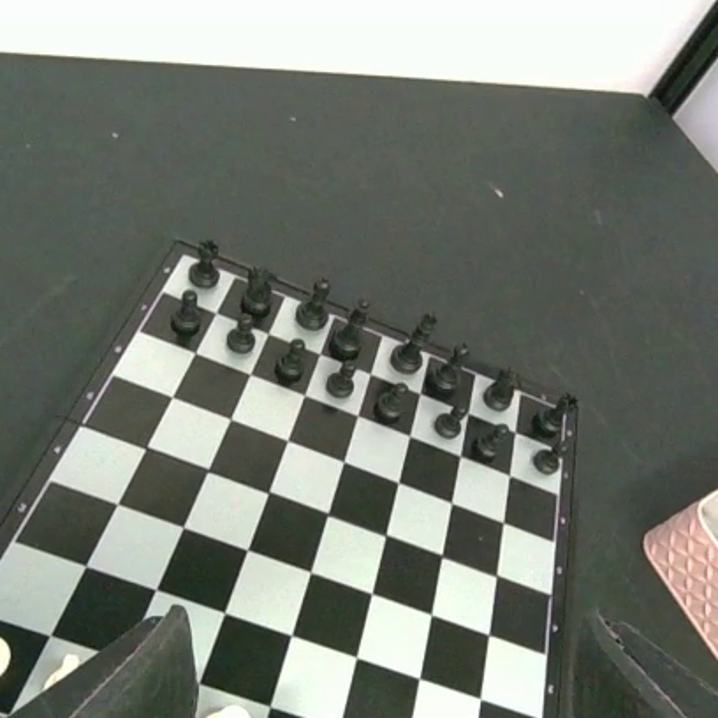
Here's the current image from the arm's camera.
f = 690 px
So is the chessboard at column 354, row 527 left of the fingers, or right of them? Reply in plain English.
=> With respect to the fingers, the chessboard at column 354, row 527 is located on the left.
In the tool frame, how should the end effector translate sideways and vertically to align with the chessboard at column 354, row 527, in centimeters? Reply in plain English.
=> The alignment correction needed for the chessboard at column 354, row 527 in the gripper's frame is 1.8 cm left and 12.8 cm down.
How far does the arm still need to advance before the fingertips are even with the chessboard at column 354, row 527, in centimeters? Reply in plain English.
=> For the fingertips to be even with the chessboard at column 354, row 527, the arm must advance 21.7 cm.
